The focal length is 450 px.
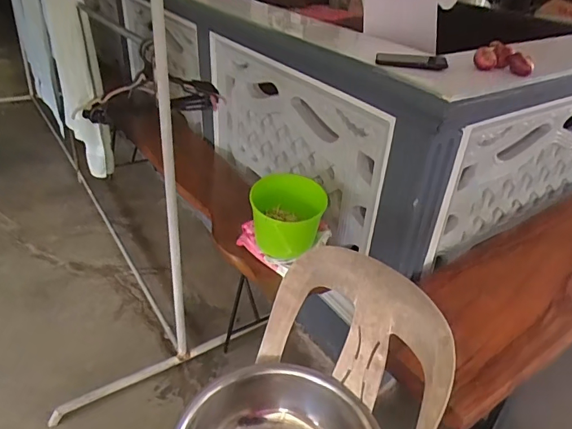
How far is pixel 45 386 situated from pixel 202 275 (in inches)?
24.49

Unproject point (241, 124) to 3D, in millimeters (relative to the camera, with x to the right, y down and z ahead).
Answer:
(-172, -346, 1732)

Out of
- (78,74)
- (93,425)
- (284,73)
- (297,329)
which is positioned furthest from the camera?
(78,74)

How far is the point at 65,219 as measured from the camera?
212.0 cm

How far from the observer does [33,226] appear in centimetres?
209.0

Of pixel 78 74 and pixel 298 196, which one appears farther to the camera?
pixel 78 74

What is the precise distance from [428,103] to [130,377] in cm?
118.6

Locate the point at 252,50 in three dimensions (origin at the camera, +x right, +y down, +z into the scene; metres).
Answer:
(-0.114, -0.559, 1.537)

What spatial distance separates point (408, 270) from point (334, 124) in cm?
49.4

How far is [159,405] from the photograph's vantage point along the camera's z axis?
1323 mm

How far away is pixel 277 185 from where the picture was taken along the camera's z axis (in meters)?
1.251

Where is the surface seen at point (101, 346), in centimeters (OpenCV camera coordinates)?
(-62.7, 44.7, 152.9)

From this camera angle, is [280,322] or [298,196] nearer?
[280,322]

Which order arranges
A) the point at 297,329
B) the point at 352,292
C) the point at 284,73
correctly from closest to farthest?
the point at 352,292
the point at 284,73
the point at 297,329

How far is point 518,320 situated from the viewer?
1132mm

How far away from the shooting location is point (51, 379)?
1417mm

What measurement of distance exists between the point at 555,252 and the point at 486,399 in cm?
51.9

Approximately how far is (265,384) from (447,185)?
2.255 feet

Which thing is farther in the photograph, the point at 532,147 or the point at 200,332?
the point at 200,332

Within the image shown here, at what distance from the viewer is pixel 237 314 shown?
157.1 cm

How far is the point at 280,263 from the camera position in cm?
125.9

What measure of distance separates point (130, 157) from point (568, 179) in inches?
79.14

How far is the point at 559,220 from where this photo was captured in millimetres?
1336
